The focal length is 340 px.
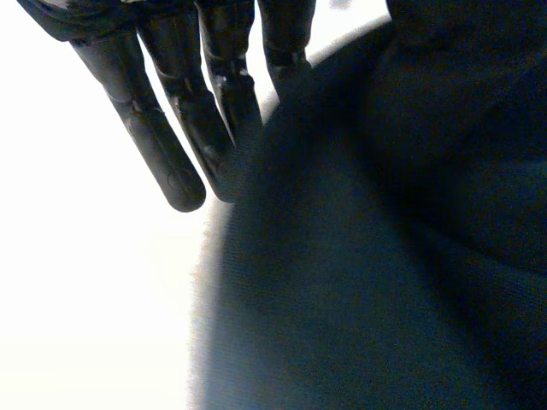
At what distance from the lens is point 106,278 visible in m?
0.59

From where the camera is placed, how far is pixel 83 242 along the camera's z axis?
603mm

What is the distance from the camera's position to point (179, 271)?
2.079 ft

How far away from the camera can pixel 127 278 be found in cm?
60.4

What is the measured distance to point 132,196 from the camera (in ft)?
2.14

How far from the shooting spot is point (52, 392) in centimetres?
52.0

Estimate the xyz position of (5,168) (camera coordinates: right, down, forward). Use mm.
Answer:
(-494, -72, 611)

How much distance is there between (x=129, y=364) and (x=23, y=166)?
1.348 ft

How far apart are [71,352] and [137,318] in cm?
10.9

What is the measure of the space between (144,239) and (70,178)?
185 mm

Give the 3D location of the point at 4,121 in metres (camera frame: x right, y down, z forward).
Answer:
(-0.504, -0.161, 0.622)

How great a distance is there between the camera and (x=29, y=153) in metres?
0.63

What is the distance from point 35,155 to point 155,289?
342mm

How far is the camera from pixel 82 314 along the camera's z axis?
0.56 m

